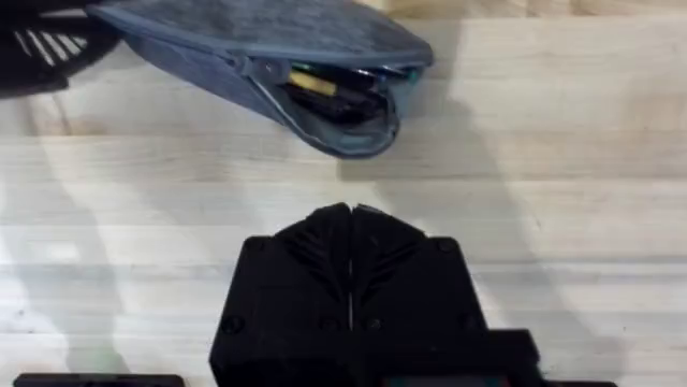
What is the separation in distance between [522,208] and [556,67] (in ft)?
0.41

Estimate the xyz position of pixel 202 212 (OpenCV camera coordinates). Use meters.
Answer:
(-0.141, 0.023, 0.379)

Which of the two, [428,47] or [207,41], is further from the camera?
[428,47]

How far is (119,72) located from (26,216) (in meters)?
0.19

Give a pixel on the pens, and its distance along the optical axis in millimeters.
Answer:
(312, 83), 296 millimeters

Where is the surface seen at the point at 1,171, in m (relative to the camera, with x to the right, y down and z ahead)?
(-0.328, -0.016, 0.370)

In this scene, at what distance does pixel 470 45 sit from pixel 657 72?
153 millimetres

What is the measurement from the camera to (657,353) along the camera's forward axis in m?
0.42

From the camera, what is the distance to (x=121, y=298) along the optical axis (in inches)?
16.54

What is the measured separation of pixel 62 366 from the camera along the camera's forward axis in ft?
1.51

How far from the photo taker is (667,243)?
373 millimetres

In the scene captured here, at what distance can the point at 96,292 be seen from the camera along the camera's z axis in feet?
1.38

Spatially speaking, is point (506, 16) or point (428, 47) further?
point (506, 16)

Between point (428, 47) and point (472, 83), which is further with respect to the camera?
point (472, 83)

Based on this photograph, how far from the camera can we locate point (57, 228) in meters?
0.39

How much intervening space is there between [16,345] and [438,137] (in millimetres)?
523

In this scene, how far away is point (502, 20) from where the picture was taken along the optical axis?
307mm

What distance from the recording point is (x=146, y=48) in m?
0.27
